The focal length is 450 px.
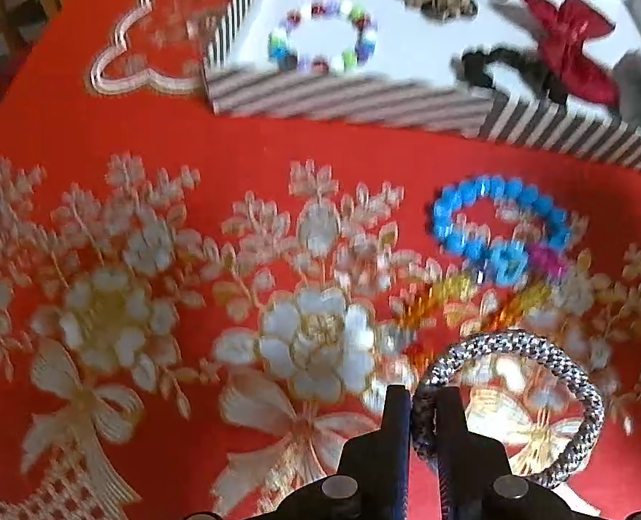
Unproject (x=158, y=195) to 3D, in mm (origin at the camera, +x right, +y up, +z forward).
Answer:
(-84, 34, 220)

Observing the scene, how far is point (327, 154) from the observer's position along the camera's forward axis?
0.228 meters

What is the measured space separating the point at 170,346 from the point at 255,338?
39 millimetres

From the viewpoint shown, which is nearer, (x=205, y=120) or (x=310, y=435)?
(x=310, y=435)

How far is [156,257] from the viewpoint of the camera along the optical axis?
20.7 centimetres

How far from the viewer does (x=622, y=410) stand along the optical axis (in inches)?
6.80

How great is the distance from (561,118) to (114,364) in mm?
247

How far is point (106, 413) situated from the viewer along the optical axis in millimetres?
179

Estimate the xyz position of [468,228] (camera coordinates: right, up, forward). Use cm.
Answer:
(7.1, 1.6, 21.0)

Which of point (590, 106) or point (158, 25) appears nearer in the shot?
point (590, 106)

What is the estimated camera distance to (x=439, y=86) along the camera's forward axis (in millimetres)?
199

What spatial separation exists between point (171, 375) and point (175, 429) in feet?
0.077

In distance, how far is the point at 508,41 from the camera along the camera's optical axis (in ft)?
0.872

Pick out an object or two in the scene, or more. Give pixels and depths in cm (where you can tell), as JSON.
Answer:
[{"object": "silver bracelet", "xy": [571, 394]}, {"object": "worktop", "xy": [133, 255], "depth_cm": 20.7}]

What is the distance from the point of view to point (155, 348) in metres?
0.190

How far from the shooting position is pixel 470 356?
12.8 centimetres

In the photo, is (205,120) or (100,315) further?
(205,120)

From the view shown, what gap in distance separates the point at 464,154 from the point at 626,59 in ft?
0.483
